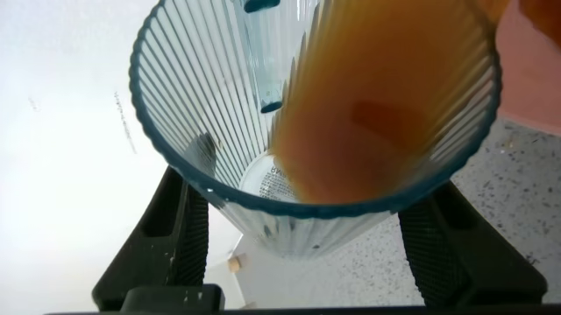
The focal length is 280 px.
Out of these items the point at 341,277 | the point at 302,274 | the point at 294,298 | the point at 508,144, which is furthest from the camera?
the point at 294,298

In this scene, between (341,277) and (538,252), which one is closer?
(538,252)

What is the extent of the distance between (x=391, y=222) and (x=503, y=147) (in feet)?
0.457

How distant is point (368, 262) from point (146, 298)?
34.0 centimetres

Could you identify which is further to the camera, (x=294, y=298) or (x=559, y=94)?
(x=294, y=298)

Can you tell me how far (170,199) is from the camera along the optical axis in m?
0.089

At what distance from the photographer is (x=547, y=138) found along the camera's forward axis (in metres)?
0.162

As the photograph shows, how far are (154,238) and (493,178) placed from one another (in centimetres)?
21.8

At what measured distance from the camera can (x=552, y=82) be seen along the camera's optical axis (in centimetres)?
12.3

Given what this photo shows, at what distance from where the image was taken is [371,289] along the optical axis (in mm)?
360

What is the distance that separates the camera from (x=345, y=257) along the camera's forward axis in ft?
1.303

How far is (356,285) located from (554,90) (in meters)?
0.341

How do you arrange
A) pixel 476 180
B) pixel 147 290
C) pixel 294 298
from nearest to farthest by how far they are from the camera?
pixel 147 290, pixel 476 180, pixel 294 298

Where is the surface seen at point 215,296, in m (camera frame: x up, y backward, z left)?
(-0.031, -0.062, 0.013)

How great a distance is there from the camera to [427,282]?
88mm

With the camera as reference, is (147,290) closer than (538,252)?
Yes

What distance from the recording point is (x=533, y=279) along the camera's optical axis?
0.214ft

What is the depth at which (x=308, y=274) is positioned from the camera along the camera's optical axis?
1.766ft

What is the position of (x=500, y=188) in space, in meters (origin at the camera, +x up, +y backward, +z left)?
(-0.022, -0.191, -0.154)

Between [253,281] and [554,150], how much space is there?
0.981m

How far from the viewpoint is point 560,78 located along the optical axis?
123 mm

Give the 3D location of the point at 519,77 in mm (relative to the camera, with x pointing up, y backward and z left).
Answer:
(36, -128, -111)

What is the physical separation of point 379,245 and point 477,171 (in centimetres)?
15.4
